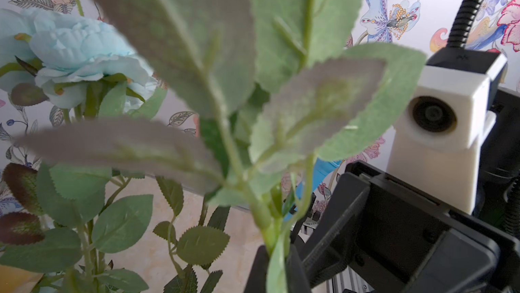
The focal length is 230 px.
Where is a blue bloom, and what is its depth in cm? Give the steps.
Position in the image: (82, 49)
Edges: (59, 107), (74, 14)
Size in the image = sqrt((74 - 59)^2 + (107 - 14)^2) = 94 px
Physical size ≈ 6.1 cm
Depth = focal length * physical size / size in the image = 230 * 6.1 / 94 = 14.9 cm
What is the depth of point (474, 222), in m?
0.125
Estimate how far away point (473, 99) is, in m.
0.095
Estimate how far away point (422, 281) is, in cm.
10.1
